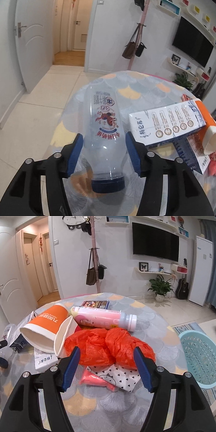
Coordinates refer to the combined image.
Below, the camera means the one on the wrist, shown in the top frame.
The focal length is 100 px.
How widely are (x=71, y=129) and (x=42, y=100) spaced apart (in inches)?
46.94

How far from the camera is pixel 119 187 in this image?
3.35 inches

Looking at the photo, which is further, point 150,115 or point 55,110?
point 55,110

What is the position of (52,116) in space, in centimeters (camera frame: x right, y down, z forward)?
(-59.2, 8.4, 96.8)

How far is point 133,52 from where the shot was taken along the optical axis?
1.190m

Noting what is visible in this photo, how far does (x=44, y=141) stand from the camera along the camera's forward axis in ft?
2.513

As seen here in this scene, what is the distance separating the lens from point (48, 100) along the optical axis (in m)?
1.105

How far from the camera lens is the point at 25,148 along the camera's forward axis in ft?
2.154

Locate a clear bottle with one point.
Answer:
(105,129)

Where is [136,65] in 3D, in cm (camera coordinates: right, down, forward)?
(49.7, -71.8, 159.4)

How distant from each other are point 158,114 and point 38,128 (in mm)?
1048

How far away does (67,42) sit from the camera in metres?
2.321

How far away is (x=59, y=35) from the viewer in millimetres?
2067

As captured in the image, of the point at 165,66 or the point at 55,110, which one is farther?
the point at 165,66

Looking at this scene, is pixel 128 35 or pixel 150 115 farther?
pixel 128 35

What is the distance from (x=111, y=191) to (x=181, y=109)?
0.502 feet

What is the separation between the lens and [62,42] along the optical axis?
88.47 inches

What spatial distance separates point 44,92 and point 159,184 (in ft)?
4.829
